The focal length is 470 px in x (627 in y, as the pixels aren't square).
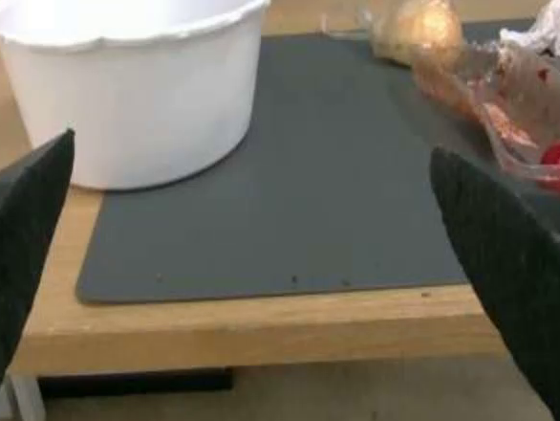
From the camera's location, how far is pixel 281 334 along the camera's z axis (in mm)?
262

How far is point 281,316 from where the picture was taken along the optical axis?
261mm

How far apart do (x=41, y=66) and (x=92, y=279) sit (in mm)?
110

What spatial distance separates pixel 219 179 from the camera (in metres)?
0.348

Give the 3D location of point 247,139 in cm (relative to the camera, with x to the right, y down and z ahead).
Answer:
(-2.8, -4.6, 39.3)

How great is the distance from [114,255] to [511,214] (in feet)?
0.783

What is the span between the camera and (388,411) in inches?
47.67

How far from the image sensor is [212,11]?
0.437 metres

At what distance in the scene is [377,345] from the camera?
0.272m

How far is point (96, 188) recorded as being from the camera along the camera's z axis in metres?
0.327

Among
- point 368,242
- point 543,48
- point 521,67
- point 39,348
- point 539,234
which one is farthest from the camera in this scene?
point 543,48

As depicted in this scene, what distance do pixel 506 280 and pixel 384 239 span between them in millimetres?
201

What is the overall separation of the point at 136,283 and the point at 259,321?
7.5 centimetres

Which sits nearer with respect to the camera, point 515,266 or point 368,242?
point 515,266

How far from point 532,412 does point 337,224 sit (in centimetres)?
113.2

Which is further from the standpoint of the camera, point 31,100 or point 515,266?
point 31,100

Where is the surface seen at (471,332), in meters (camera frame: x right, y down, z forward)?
(0.103, 0.049, 0.275)

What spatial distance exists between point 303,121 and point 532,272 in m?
0.331

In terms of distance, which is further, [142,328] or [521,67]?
[521,67]

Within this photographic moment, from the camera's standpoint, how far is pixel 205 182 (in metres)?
0.346

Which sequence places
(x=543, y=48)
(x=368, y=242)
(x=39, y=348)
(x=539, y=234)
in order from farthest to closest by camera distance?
(x=543, y=48) > (x=368, y=242) > (x=39, y=348) > (x=539, y=234)

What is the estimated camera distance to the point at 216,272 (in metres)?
0.278

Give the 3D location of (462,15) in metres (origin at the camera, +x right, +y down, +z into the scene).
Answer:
(0.247, -0.202, 0.662)
